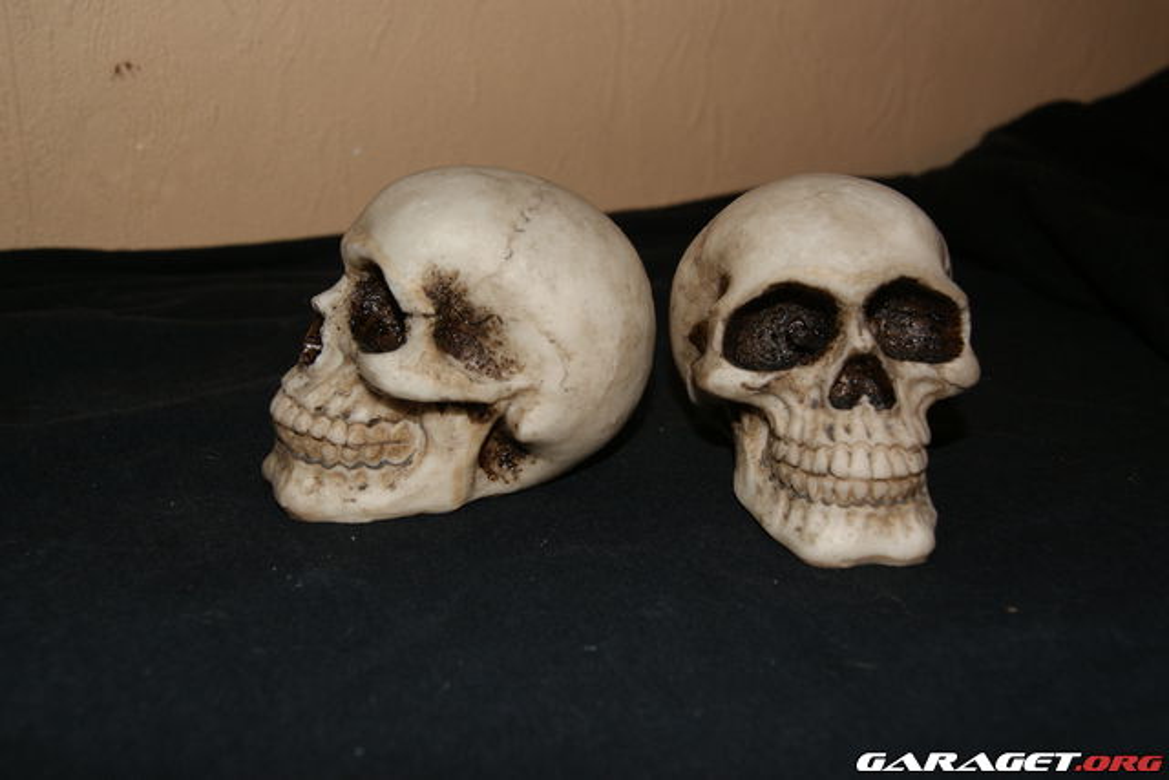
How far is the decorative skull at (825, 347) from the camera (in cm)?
45.6
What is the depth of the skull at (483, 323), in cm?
47.0
